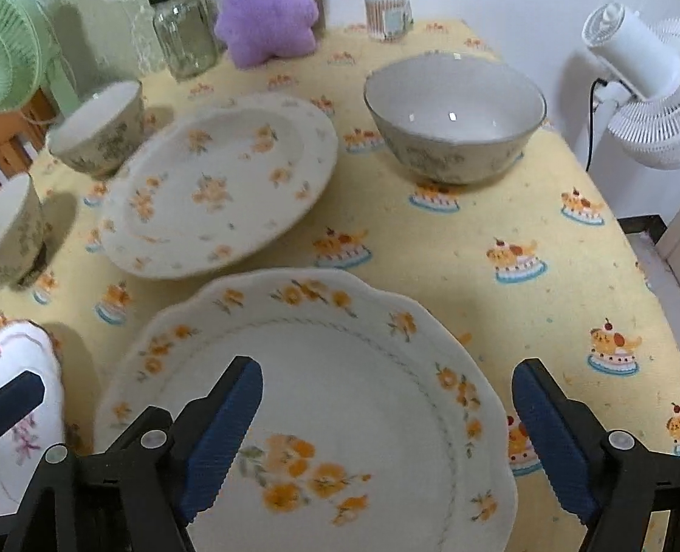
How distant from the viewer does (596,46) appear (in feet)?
1.162

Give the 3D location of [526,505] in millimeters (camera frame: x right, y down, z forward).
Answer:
(88, 116, 144)

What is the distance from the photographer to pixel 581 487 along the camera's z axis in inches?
2.28

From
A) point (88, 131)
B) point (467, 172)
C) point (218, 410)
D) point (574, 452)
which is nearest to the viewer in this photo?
point (574, 452)

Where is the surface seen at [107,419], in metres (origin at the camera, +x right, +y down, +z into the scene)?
(-0.128, 0.078, 0.164)

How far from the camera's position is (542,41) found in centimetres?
49.2

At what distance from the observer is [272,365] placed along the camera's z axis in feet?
0.646

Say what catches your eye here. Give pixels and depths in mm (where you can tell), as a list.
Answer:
- large scalloped plate (329, 394): 182 mm
- white fan (663, 90): 344 mm
- deep flowered plate (219, 181): 300 mm
- pink-rimmed white plate (19, 351)

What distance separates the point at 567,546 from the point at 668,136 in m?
0.533

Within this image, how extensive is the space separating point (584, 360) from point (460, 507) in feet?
0.370

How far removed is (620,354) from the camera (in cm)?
17.5

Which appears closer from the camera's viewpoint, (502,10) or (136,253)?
(136,253)

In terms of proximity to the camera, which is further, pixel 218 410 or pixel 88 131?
pixel 88 131

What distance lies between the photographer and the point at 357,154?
0.979ft

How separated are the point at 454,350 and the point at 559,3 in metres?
0.640

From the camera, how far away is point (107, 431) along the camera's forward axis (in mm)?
161

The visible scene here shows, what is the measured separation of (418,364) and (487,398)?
1.55 inches

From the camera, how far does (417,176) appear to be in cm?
27.6
